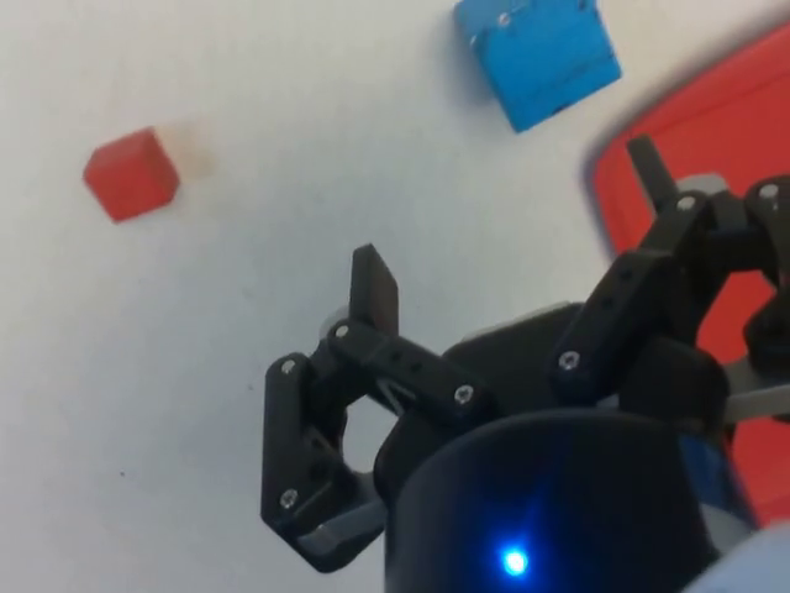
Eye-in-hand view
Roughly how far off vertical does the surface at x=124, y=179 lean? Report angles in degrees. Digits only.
89

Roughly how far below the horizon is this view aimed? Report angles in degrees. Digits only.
55

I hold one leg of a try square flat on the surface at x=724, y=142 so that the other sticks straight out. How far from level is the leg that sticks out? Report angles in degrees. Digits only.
90

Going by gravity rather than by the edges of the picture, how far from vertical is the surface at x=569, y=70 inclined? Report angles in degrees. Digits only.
86

